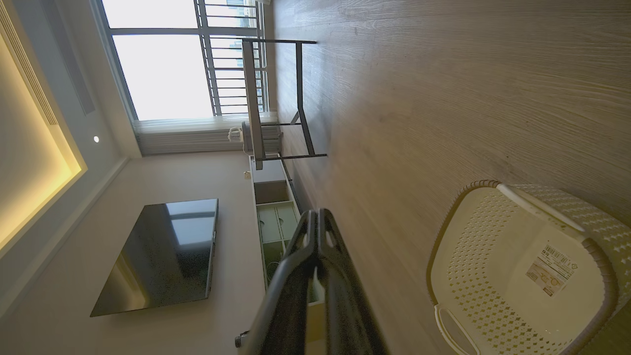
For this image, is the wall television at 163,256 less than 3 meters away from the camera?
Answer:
Yep
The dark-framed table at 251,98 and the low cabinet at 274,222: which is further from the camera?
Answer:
low cabinet
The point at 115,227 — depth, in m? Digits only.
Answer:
2.1
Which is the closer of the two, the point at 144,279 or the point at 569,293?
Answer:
point at 569,293
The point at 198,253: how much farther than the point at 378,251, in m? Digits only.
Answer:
0.8
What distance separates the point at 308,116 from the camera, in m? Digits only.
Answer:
1.9
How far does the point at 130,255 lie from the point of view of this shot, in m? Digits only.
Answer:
1.7
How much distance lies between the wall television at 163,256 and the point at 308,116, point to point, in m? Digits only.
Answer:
1.5
